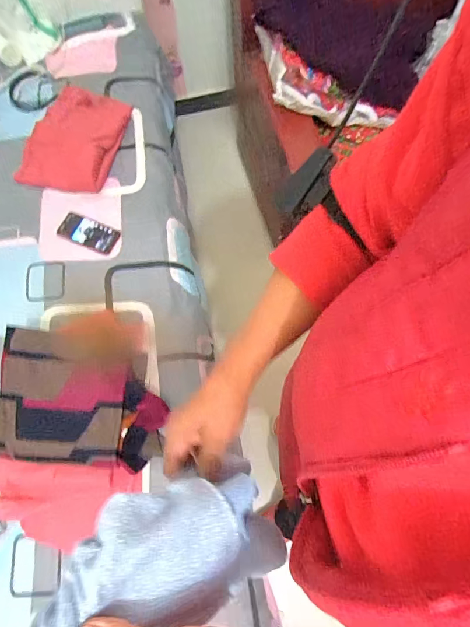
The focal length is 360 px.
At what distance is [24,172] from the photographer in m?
1.096

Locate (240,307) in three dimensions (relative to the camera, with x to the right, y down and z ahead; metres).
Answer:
(0.022, -0.023, 1.467)

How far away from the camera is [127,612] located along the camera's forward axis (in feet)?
0.677

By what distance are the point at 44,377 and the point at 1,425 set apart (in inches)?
4.57

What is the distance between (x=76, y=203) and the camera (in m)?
0.988

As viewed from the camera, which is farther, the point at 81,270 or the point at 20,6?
the point at 20,6

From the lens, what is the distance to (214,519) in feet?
0.824

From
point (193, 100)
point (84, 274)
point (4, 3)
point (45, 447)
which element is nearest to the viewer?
point (45, 447)

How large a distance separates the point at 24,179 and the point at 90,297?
47.5cm

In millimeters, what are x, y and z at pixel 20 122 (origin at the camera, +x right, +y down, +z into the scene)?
(-673, -594, 1158)

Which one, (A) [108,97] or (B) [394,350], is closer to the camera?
(B) [394,350]

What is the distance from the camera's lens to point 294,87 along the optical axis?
1045 mm

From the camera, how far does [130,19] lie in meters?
1.232

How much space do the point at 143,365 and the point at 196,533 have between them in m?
0.578

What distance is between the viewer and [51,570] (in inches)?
26.42

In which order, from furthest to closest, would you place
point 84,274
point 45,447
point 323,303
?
point 84,274 > point 45,447 > point 323,303

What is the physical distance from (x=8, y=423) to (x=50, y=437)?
83mm

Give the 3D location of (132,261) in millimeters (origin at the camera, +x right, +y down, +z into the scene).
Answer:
(-269, -136, 956)

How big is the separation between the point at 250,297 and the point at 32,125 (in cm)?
92.1

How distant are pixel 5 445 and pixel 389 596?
74.7 centimetres

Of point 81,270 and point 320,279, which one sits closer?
point 320,279

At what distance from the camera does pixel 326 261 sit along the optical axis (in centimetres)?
33.3

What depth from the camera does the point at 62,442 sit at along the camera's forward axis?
26.58 inches
